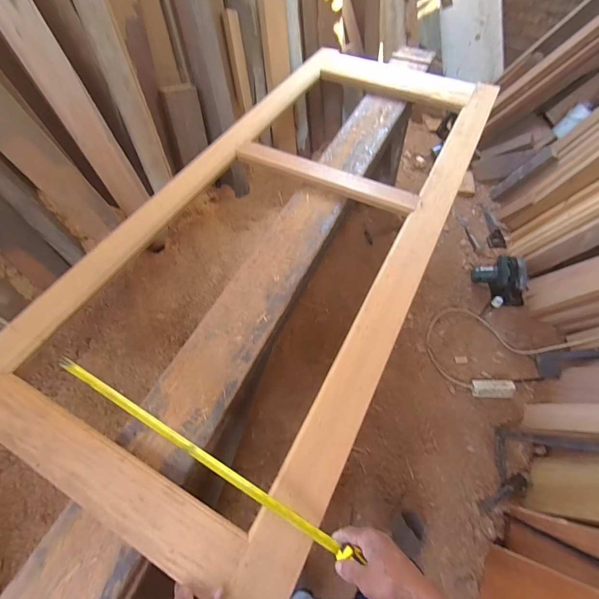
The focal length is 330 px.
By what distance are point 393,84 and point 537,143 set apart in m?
0.908

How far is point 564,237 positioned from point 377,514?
139.6 cm

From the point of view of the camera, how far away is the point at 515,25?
1.903 meters

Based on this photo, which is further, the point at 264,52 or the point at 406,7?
the point at 406,7

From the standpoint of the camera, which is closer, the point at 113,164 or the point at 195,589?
the point at 195,589

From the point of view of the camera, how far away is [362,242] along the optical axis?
179.9 cm

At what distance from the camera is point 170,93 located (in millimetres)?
1139

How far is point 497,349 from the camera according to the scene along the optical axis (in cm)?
150.1

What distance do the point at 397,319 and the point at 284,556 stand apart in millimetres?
522

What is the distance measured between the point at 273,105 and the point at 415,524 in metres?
1.666

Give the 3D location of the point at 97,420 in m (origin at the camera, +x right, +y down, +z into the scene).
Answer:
(-0.699, 0.416, 1.145)

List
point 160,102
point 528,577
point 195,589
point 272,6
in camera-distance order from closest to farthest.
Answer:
point 195,589 → point 528,577 → point 160,102 → point 272,6

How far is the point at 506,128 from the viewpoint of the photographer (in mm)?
1939

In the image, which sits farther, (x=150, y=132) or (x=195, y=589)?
(x=150, y=132)

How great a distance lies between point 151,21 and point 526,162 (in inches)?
72.62

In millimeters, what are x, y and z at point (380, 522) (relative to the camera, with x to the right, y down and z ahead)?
(281, 770, 1148)

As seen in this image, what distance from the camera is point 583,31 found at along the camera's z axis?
157.0 cm

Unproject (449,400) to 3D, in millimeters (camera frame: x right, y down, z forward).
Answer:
(617, 418, 1370)

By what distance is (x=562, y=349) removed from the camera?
58.00 inches

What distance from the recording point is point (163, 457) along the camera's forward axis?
0.675 metres

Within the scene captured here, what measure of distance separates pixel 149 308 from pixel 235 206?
1.871 ft

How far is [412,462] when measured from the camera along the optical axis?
4.201ft

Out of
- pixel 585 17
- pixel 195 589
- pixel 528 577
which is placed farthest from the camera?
pixel 585 17
